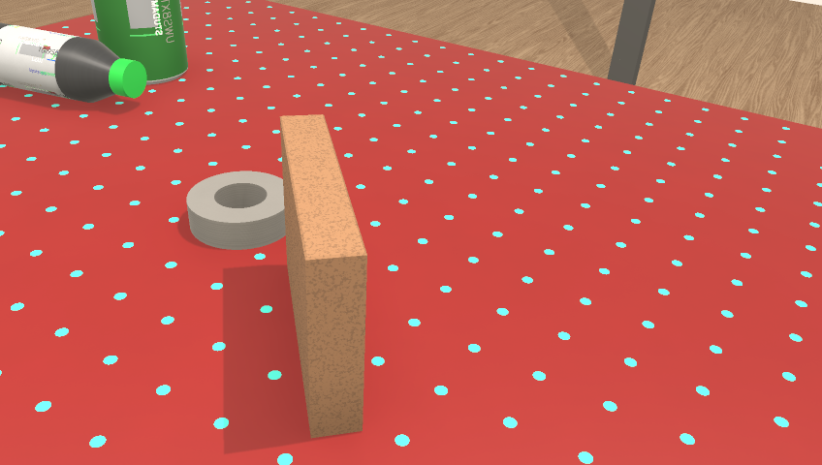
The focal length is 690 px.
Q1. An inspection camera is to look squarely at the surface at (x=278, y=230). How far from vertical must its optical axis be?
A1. Around 90 deg.

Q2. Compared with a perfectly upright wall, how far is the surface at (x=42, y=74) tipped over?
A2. Around 3 deg.

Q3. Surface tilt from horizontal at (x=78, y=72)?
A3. Around 73 deg.

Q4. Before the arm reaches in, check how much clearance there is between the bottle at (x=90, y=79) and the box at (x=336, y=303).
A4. Around 10 inches.

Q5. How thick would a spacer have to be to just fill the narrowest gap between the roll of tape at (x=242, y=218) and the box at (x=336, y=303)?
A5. Around 1 inch.

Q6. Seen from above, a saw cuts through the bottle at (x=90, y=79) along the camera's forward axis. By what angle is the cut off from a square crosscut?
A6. Around 19 deg.

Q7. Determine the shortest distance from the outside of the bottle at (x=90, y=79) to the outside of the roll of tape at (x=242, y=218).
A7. Around 6 inches.

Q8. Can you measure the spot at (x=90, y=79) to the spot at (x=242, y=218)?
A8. Around 10 inches.

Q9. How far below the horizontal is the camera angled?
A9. Around 33 deg.

